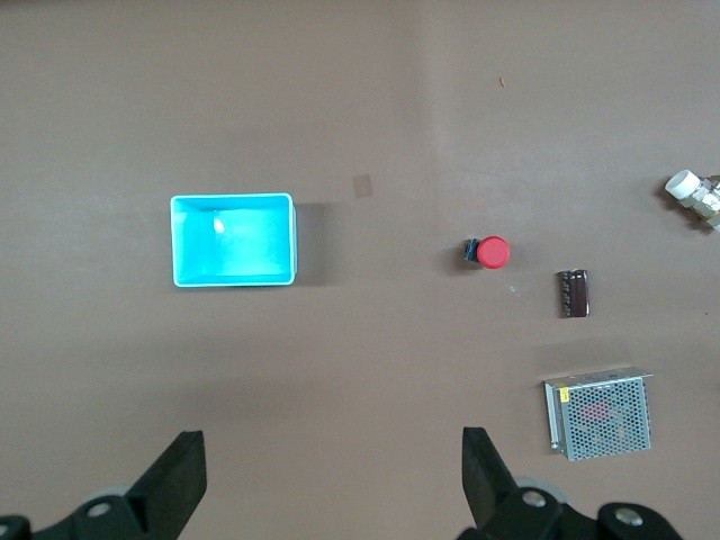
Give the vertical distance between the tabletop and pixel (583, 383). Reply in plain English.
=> Measured up from the tabletop, pixel (583, 383) is at 2.9 centimetres.
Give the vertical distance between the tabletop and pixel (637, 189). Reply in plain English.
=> Pixel (637, 189) is 0.0 centimetres above the tabletop.
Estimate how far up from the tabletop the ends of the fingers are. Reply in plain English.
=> The tool tip's height over the tabletop is 42.5 centimetres.
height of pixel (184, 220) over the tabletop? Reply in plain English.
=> Measured up from the tabletop, pixel (184, 220) is at 4.6 centimetres.
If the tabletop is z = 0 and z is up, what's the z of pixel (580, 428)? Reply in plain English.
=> Measured up from the tabletop, pixel (580, 428) is at 3.8 centimetres.
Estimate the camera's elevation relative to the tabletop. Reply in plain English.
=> The lens's height over the tabletop is 58.5 centimetres.
